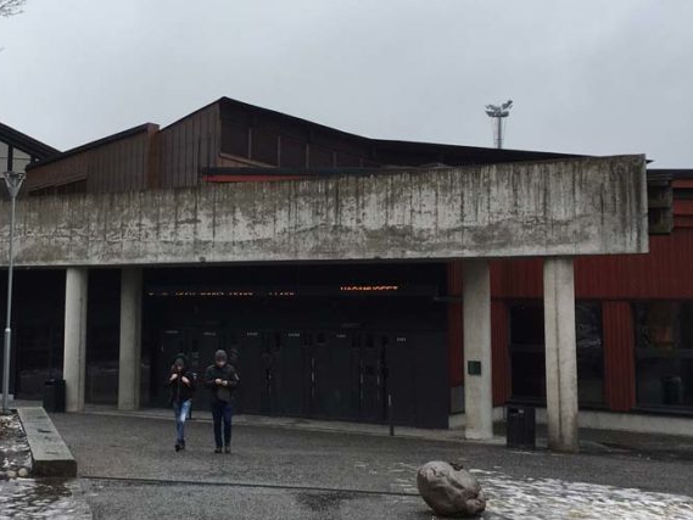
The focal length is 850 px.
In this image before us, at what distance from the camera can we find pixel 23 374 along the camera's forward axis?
2714cm

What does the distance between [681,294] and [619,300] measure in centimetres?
155

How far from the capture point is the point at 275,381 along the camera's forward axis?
23384 millimetres

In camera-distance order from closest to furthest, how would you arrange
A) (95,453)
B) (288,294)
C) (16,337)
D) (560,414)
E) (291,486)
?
(291,486) → (95,453) → (560,414) → (288,294) → (16,337)

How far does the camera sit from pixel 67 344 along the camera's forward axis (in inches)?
926

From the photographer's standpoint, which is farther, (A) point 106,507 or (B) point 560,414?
(B) point 560,414

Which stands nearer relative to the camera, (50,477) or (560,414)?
(50,477)

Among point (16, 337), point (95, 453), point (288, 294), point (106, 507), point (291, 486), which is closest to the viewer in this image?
point (106, 507)

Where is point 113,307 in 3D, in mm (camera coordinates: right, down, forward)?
(-7172, 1476, 25590)

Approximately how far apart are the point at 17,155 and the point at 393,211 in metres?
26.0

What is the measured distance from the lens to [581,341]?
81.5 feet

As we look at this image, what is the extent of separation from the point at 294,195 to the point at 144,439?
22.2 ft

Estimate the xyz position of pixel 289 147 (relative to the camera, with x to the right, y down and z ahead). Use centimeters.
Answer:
(-201, -390, 2930)

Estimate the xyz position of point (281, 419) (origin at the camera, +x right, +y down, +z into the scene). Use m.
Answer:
(-1.77, 4.28, 22.96)

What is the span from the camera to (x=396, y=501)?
38.1ft

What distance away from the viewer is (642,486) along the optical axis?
45.7ft

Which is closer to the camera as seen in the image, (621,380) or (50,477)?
(50,477)

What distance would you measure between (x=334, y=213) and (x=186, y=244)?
4.13 meters

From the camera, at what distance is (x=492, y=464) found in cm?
1561

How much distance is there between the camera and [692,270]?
76.3 feet

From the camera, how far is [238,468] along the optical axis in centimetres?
1383

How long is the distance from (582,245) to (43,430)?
11.4 m

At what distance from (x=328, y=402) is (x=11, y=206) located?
9978mm
